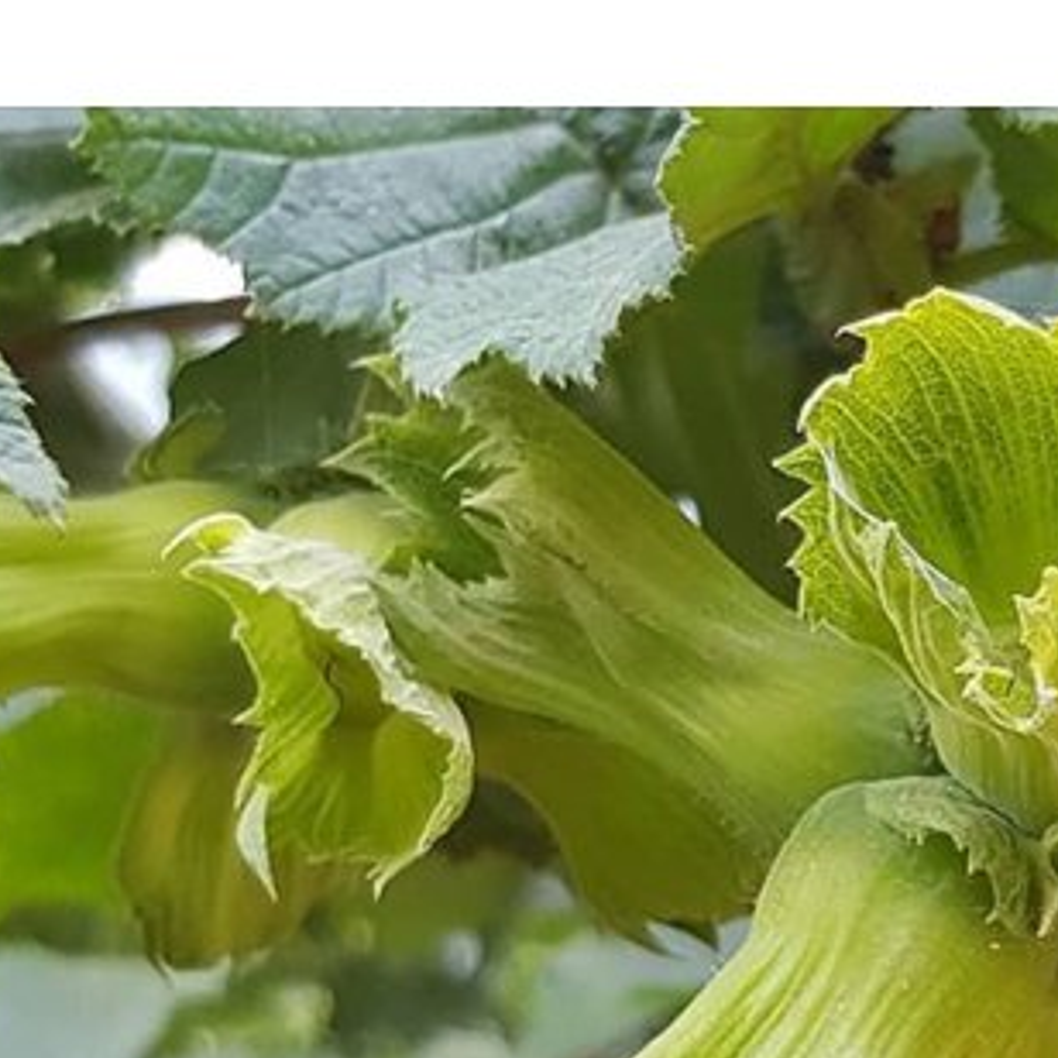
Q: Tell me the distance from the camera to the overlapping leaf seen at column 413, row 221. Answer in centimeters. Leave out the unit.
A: 35.2
